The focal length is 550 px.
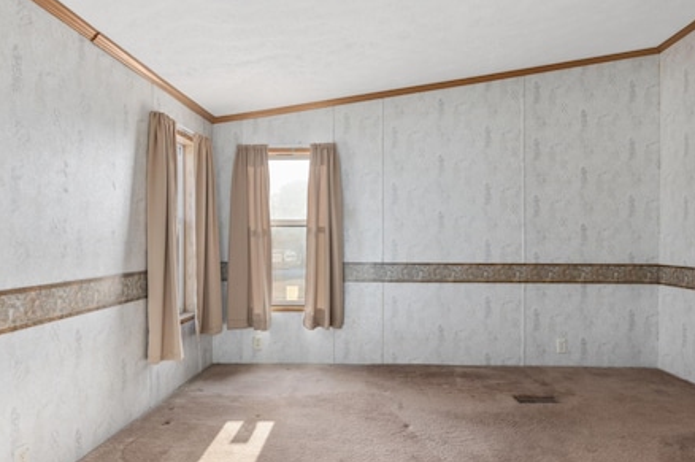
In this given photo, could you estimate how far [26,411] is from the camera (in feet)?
8.70

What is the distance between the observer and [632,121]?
5176mm

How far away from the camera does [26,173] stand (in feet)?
8.91

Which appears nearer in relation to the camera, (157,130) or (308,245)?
(157,130)

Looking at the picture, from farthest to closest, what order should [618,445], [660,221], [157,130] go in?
[660,221] > [157,130] > [618,445]

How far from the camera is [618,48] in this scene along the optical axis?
4.93 metres

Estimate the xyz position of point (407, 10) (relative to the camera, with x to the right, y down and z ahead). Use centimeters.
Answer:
(38, -140, 356)

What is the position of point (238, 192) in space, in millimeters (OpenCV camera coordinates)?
(-1046, -364, 5415)

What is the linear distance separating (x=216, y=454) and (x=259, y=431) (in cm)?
43

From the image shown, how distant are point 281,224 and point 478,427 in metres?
2.86

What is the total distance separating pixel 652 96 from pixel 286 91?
3.39 meters

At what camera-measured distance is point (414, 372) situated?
16.5ft

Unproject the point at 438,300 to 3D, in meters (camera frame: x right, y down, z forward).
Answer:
(0.89, 0.68, 5.32)

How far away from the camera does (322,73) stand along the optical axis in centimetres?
459

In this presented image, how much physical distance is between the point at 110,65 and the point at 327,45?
4.72 feet

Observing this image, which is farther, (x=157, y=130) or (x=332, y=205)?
(x=332, y=205)

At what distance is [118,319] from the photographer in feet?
11.8

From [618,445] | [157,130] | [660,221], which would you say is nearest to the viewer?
[618,445]

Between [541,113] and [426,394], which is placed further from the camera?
[541,113]

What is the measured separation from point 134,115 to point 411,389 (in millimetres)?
2937

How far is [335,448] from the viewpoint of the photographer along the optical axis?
10.5 ft

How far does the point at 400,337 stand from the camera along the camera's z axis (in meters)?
5.36

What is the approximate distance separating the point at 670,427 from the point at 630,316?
6.05 ft
